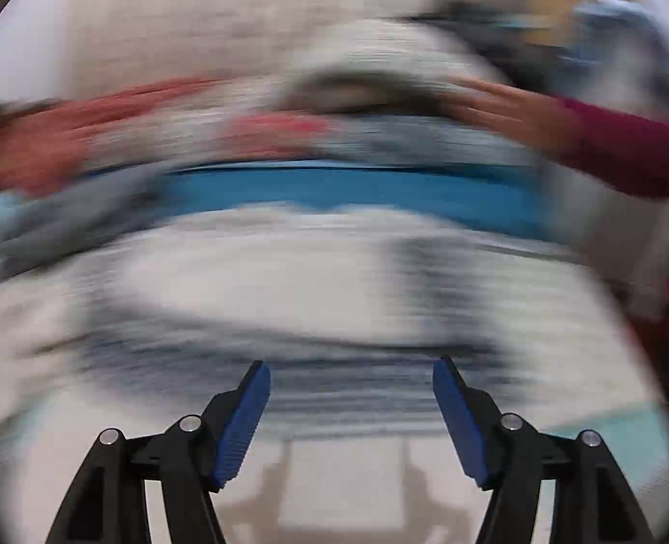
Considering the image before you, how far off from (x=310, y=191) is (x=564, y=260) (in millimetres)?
458

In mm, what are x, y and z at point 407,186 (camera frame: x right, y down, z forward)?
(137, -164, 539)

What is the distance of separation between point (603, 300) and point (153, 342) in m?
0.58

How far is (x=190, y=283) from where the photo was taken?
11.95 inches

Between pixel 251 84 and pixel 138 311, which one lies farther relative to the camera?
pixel 251 84

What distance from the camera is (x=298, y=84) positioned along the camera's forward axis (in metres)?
0.64

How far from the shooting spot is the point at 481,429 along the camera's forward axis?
0.221 feet

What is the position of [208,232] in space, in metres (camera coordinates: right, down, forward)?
(-0.179, -0.058, 0.393)

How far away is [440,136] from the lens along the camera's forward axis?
630 mm

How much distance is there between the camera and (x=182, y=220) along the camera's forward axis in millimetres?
426

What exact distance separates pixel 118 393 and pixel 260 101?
0.73 metres

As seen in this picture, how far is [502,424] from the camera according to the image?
0.216 ft

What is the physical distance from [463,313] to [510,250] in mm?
190

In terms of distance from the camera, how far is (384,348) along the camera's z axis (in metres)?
0.24

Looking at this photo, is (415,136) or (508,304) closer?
(508,304)

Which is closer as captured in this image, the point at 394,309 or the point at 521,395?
the point at 521,395

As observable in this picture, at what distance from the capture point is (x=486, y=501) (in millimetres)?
132

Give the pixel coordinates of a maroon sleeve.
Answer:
(647,149)
